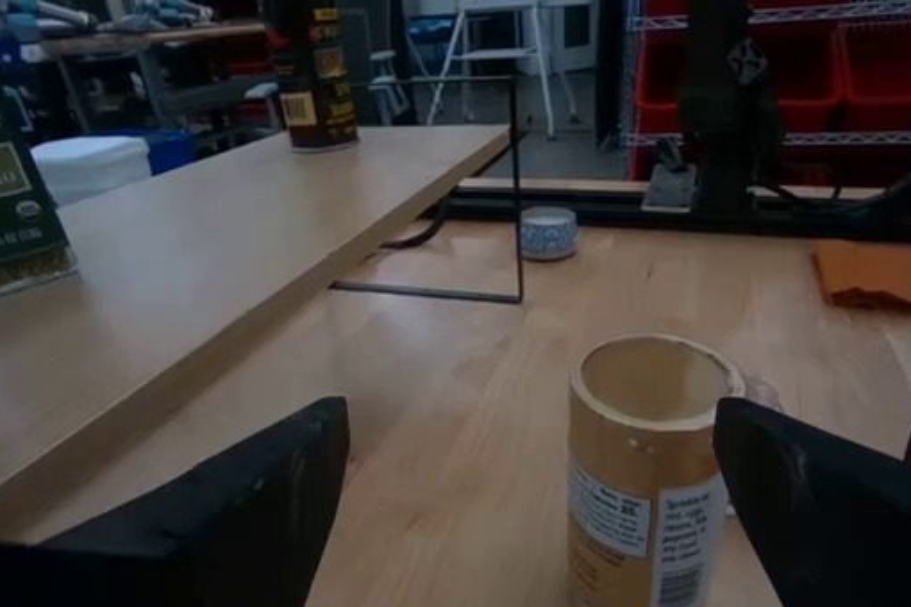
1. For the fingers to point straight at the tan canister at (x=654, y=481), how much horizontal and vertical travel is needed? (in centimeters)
The move is 4.5 centimetres right and 5.5 centimetres down.
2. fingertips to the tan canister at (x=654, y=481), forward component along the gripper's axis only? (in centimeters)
Something like 6.2 centimetres.
